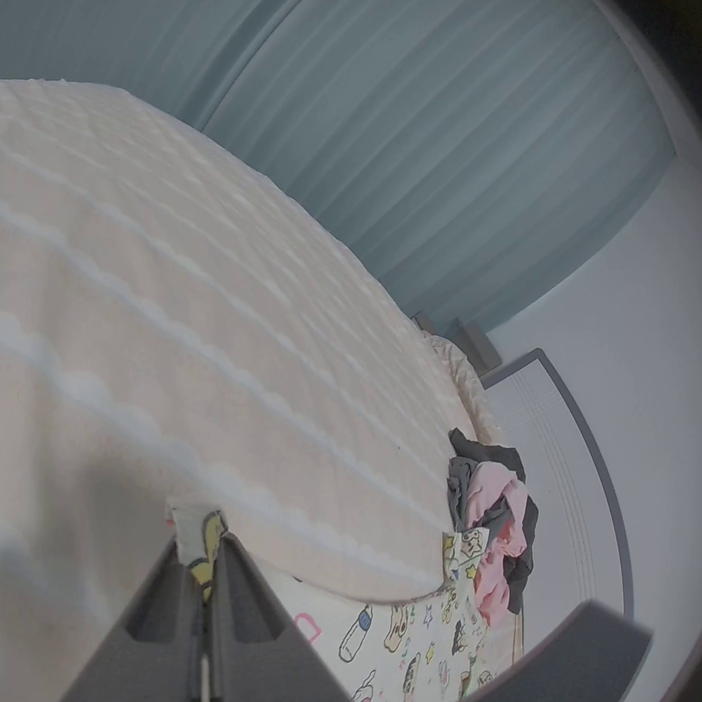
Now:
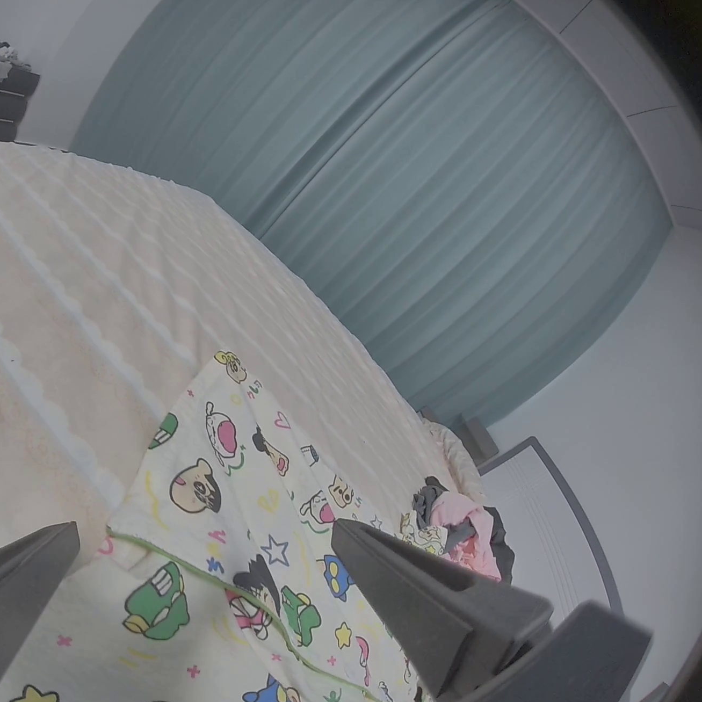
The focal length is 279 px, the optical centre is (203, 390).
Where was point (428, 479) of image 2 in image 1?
[454, 437]
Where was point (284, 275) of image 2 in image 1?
[241, 175]
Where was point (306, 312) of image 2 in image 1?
[283, 226]
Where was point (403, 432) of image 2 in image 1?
[419, 375]
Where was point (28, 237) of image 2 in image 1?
out of view
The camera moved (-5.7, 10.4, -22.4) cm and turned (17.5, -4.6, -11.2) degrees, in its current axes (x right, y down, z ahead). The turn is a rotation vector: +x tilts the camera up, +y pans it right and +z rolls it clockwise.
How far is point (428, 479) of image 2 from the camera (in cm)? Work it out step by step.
Same point in image 1: (454, 437)
Lens distortion: too large to triangulate
Estimated depth: about 59.7 cm
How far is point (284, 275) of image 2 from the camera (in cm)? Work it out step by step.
Same point in image 1: (241, 175)
Lens distortion: too large to triangulate
Estimated depth: about 92.2 cm
